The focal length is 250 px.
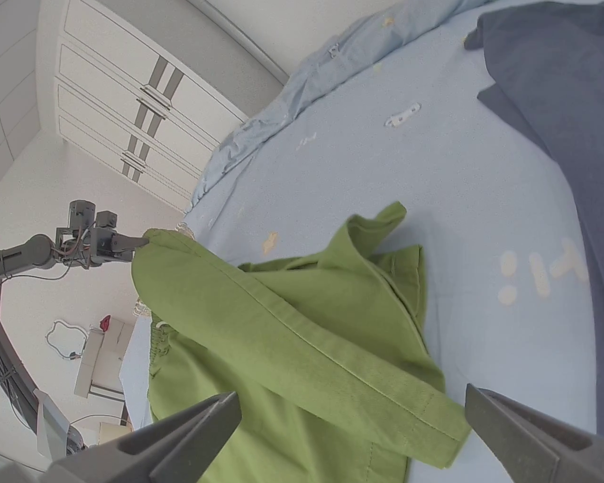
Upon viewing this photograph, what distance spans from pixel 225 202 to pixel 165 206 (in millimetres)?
2131

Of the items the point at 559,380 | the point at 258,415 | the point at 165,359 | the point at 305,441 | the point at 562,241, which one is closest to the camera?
the point at 559,380

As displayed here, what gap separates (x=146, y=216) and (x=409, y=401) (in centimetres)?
309.4

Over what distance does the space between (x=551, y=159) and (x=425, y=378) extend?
6.60 inches

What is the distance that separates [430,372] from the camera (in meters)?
0.103

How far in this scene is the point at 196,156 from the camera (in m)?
1.747

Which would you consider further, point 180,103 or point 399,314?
point 180,103

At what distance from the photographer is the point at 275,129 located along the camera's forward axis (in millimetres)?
723

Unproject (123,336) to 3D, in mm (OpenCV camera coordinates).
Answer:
(-2203, 1052, 2553)

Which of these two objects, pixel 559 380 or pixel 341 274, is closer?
pixel 559 380

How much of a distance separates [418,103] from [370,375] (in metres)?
0.309

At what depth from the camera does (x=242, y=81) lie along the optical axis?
1392mm

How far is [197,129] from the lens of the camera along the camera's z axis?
1533 mm

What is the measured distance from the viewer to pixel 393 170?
23.0cm

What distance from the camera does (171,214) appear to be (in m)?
2.551

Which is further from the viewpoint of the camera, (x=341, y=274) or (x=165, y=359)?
(x=165, y=359)

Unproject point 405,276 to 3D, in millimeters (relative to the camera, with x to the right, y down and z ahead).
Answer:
(66, 22, 148)

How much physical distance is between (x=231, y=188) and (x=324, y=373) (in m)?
0.694

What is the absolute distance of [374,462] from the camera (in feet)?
0.317

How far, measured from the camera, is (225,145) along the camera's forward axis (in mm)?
1015

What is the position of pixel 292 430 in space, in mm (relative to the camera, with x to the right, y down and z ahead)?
(-11, 129, 142)

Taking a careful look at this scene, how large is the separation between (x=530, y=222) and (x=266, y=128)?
0.781 m

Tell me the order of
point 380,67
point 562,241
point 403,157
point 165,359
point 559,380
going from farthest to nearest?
point 380,67
point 165,359
point 403,157
point 562,241
point 559,380
